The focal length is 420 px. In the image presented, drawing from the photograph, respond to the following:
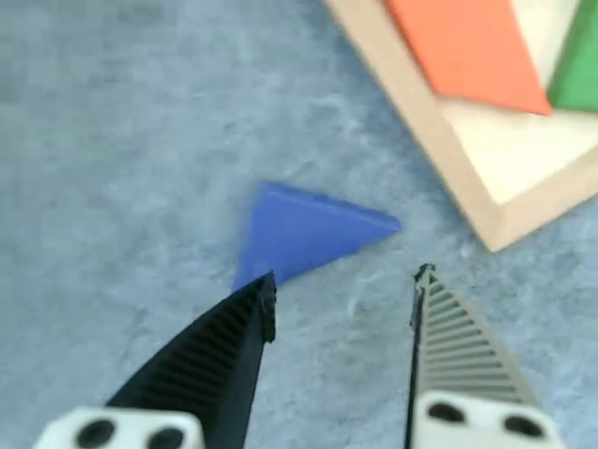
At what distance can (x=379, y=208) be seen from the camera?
14.4cm

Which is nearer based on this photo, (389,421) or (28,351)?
(28,351)

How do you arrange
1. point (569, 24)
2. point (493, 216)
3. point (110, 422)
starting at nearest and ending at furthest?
point (110, 422) → point (569, 24) → point (493, 216)

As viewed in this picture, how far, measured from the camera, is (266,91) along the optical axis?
123 mm

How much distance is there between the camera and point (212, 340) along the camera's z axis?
99 millimetres

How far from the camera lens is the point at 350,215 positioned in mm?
135

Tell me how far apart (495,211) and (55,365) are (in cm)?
17.6

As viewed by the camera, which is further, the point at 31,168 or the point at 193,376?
the point at 31,168

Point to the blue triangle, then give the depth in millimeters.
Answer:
[303,233], 137 millimeters

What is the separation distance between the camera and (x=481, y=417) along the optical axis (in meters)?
0.073

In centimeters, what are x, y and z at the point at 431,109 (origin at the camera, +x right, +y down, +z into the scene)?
(3.7, -3.2, 12.0)

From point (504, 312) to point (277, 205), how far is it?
0.341 feet

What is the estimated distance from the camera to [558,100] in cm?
12.0

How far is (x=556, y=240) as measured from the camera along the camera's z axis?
0.154 metres

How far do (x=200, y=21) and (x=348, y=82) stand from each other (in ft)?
0.142

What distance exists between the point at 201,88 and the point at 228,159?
2.2 cm

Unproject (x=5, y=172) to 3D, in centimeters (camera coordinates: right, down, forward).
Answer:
(-9.0, -1.6, 13.1)

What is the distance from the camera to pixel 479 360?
0.288ft
